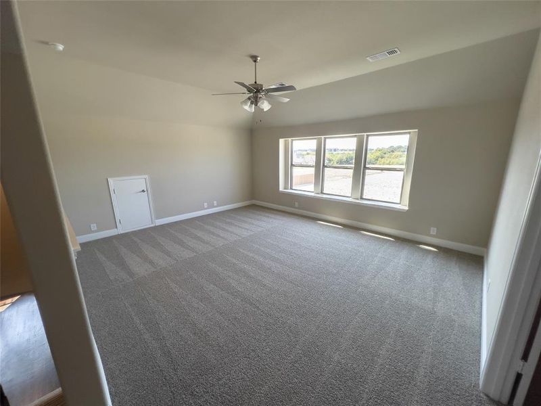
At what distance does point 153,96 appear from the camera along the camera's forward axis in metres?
3.98

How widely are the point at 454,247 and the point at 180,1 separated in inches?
201

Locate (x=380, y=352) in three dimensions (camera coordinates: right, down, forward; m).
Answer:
(0.96, 1.30, 1.84)

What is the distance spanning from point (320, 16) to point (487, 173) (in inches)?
137

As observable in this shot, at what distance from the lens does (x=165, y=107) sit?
439 cm

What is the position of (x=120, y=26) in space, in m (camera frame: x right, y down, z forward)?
(-1.50, -1.77, 2.12)

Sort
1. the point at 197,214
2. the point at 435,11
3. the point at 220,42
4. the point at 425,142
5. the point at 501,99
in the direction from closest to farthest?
the point at 435,11, the point at 220,42, the point at 501,99, the point at 425,142, the point at 197,214

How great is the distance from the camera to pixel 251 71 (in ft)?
10.6

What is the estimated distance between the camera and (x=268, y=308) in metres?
2.36

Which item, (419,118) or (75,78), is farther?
(419,118)

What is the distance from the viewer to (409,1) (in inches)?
70.0

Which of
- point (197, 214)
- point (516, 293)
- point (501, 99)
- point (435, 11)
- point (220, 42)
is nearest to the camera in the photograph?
point (516, 293)

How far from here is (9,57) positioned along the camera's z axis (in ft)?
2.65

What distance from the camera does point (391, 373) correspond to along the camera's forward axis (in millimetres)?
1661

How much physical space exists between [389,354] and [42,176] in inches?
104

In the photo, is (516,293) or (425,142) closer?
(516,293)

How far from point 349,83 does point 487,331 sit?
3.72 m

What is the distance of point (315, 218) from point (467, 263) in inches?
120

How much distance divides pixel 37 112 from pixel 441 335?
3295mm

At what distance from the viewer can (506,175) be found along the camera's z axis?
9.62 ft

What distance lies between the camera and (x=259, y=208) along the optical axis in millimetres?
6566

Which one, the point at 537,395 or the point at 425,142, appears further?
the point at 425,142

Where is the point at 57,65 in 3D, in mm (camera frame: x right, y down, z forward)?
(-2895, -1864, 2881)
